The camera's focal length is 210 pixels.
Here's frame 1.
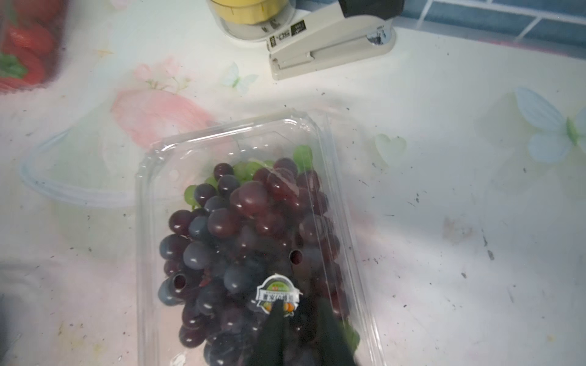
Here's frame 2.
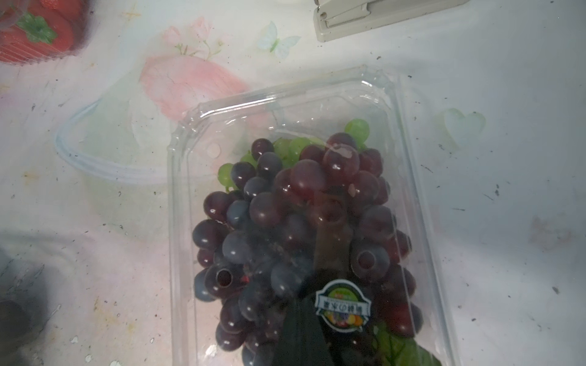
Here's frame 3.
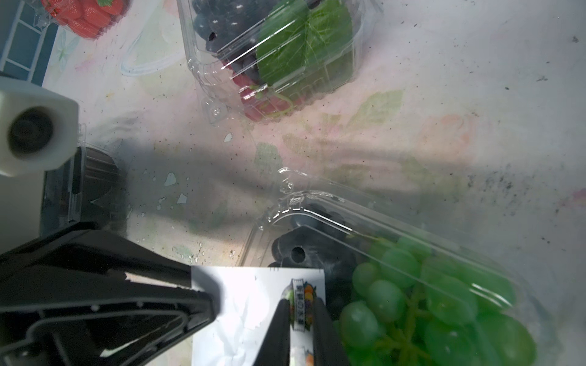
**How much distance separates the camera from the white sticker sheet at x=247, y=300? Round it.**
Approx. 11 centimetres.

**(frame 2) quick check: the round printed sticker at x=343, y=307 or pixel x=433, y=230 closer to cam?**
The round printed sticker at x=343, y=307.

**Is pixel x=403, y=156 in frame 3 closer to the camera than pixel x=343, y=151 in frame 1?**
Yes.

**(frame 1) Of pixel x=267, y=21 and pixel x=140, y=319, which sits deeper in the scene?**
Pixel x=267, y=21.

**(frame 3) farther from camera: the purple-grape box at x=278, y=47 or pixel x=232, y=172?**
Pixel x=232, y=172.

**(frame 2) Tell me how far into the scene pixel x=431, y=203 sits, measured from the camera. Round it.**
Approx. 18 centimetres.

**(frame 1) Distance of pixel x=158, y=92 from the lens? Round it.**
Approx. 26 centimetres.

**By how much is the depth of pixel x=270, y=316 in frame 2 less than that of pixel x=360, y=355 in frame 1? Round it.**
8 centimetres.

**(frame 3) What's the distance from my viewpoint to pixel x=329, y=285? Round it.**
Approx. 12 centimetres.

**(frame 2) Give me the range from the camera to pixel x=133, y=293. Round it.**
Approx. 20 centimetres.

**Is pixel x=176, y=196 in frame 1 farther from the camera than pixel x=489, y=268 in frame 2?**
Yes.

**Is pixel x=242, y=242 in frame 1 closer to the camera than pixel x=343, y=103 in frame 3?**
Yes.

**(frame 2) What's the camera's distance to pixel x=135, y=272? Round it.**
Approx. 21 centimetres.

